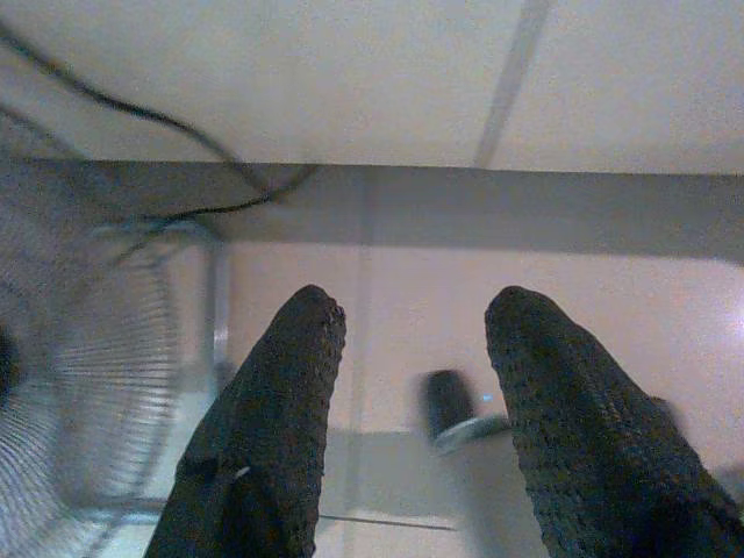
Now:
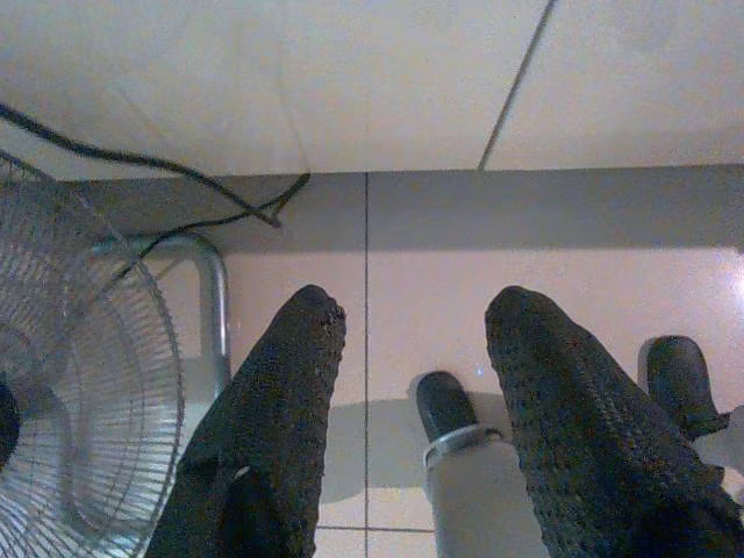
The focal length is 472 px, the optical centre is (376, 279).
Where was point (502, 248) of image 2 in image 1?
[501, 250]
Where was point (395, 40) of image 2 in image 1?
[402, 33]
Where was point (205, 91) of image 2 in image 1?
[218, 75]
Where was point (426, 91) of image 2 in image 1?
[430, 86]
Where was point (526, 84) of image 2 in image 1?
[527, 84]
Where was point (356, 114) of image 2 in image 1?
[363, 107]
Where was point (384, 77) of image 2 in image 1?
[390, 70]
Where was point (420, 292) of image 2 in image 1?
[418, 289]
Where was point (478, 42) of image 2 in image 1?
[481, 39]
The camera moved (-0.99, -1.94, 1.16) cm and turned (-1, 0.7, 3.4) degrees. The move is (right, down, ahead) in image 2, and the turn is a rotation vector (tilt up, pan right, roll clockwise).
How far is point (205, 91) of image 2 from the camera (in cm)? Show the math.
Same point in image 1: (218, 75)
Lens distortion: small
Corrected for the turn = (218, 75) rotated by (1, -0.7, -3.4) degrees = (198, 74)
Disparity in y = 74 − 91 = -17 px
Pixels from centre = 74 − 279 = -205 px
Depth = (focal length × move down − pixels from centre × move ahead) ÷ disparity = (472 × (-1.94) − (-205) × 1.16) ÷ (-17) = (-915.68 − (-237.8)) ÷ (-17) = -677.88 ÷ (-17) = 39.9 cm
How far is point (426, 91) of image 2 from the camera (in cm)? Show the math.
Same point in image 1: (430, 86)
Lens distortion: small
Corrected for the turn = (430, 86) rotated by (1, -0.7, -3.4) degrees = (413, 74)
Disparity in y = 74 − 91 = -17 px
Pixels from centre = 74 − 279 = -205 px
Depth = (focal length × move down − pixels from centre × move ahead) ÷ disparity = (472 × (-1.94) − (-205) × 1.16) ÷ (-17) = (-915.68 − (-237.8)) ÷ (-17) = -677.88 ÷ (-17) = 39.9 cm
